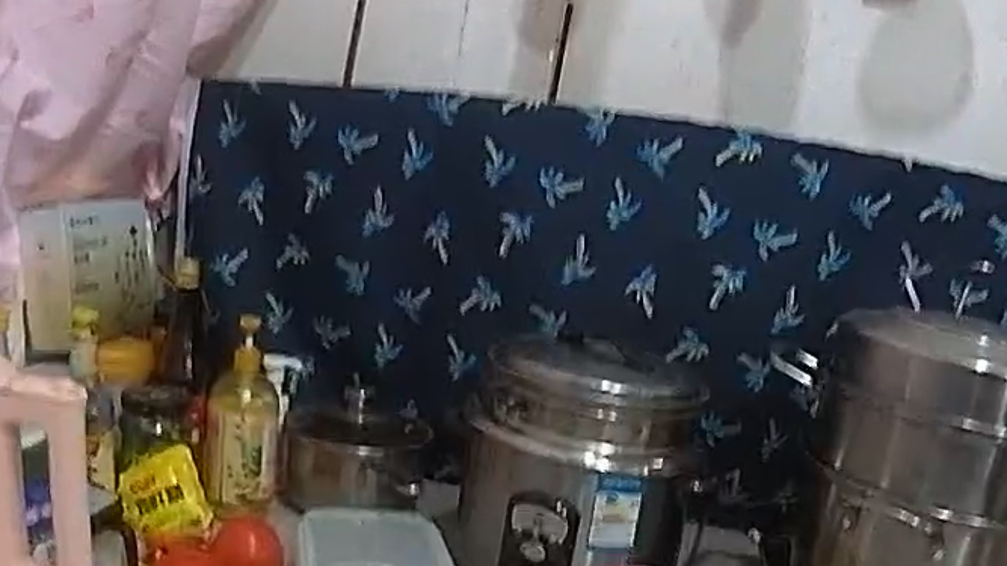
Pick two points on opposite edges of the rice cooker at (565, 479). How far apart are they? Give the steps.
Real span ≈ 23.0 cm
Edge pixels: (462, 472), (689, 489)
Apparent span = √((689 − 462)² + (489 − 472)²) = 228 px
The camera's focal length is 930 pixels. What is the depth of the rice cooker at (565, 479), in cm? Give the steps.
Depth = focal length × real span ÷ apparent span = 930 × 23.0 ÷ 228 = 93.8 cm
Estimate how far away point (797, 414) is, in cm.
118.6
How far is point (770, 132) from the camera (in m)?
1.20
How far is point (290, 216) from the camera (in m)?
1.14
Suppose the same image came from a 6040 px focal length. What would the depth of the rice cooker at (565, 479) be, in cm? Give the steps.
Depth = focal length × real span ÷ apparent span = 6040 × 23.0 ÷ 228 = 609.3 cm
